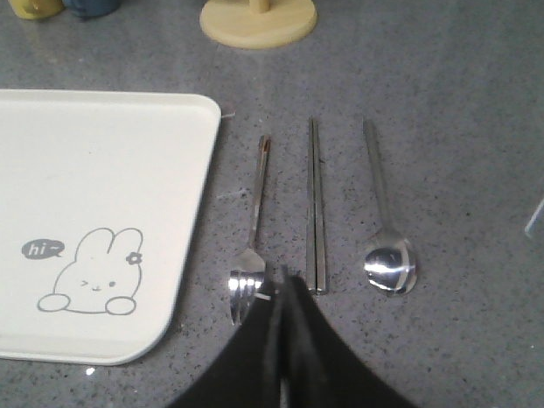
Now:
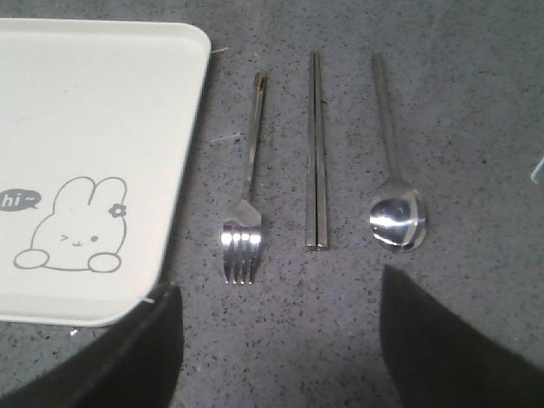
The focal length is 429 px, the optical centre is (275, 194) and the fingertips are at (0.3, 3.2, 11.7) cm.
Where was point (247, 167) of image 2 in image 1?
[252, 218]
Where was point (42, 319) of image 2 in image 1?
[62, 358]
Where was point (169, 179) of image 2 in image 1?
[181, 230]
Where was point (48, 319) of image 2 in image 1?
[67, 358]
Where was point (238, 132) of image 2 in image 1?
[244, 188]
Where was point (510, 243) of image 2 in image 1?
[495, 288]
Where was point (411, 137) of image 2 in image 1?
[401, 191]
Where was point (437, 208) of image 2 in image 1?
[427, 256]
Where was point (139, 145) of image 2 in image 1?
[155, 200]
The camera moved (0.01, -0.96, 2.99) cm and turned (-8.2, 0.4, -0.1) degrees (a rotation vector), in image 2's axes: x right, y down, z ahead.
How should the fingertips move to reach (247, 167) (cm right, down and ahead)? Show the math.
Match in image 1: (252, 218)
Lens distortion: small, but the shift is too small to rely on once the turn is undone
Estimated depth ≈ 30.8 cm
Right of the camera = (x - centre x) × depth / focal length = (247 - 275) × 30.8 / 429 = -2.0 cm
Down from the camera = (y - centre y) × depth / focal length = (167 - 194) × 30.8 / 429 = -1.9 cm
Offset = (right, down, depth) - fingertips = (-2.0, -1.9, 30.8) - (0.3, 3.2, 11.7) = (-2.3, -5.1, 19.1) cm
Is that point where the fingertips would close? no
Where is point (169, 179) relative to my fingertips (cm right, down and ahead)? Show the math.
Match in image 1: (181, 230)
Lens distortion: small
With the camera's turn undone = (181, 230) rotated by (8.2, -0.4, 0.1) degrees = (178, 168)
Parallax in y = 168 - 179 = -11 px
Pixels from centre = 168 - 194 = -26 px
Depth = (focal length × move down - pixels from centre × move ahead) / parallax = (429 × (-0.96) - (-26) × 2.99) / (-11) = (-411.84 - (-77.74)) / (-11) = -334.1 / (-11) = 30.4 cm
Right of the camera = (x - centre x) × depth / focal length = (169 - 275) × 30.4 / 429 = -7.5 cm
Down from the camera = (y - centre y) × depth / focal length = (179 - 194) × 30.4 / 429 = -1.1 cm
Offset = (right, down, depth) - fingertips = (-7.5, -1.1, 30.4) - (0.3, 3.2, 11.7) = (-7.8, -4.3, 18.7) cm
Is that point where the fingertips would close? no
